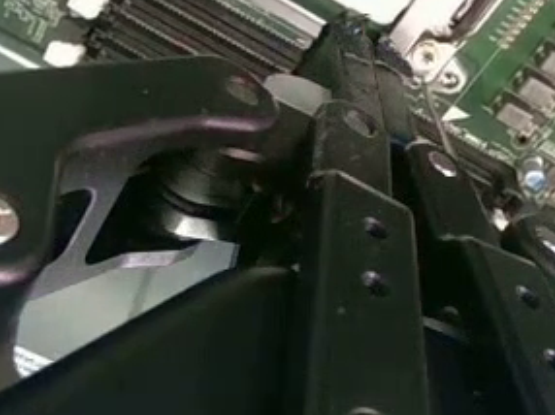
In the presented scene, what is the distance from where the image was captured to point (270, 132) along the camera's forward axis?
0.361ft

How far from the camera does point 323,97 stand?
13.0 centimetres

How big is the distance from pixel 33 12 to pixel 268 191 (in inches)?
6.27

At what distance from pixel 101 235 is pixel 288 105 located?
0.04 meters

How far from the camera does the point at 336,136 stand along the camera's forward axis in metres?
0.11

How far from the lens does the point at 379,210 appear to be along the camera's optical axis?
0.10m

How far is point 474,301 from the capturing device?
3.69 inches

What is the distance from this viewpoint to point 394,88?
0.468ft

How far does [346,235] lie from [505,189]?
0.557 ft

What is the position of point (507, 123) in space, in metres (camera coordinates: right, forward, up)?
(0.071, 0.234, 0.026)

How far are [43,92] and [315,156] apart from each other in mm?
38

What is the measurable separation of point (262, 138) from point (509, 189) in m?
0.15

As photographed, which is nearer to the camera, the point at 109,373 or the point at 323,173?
the point at 109,373

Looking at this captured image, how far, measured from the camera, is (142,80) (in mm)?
100

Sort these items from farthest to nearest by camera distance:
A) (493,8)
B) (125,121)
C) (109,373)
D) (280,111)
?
(493,8), (280,111), (125,121), (109,373)

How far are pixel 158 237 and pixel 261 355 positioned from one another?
3.6 cm

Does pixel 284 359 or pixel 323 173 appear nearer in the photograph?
pixel 284 359

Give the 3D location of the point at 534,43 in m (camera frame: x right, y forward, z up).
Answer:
(0.076, 0.223, 0.049)

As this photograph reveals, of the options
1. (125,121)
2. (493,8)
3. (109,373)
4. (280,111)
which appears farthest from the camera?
(493,8)

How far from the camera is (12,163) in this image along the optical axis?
0.08m

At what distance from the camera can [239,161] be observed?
107mm

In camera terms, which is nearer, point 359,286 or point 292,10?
point 359,286

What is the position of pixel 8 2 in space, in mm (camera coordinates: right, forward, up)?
(-85, 238, 64)
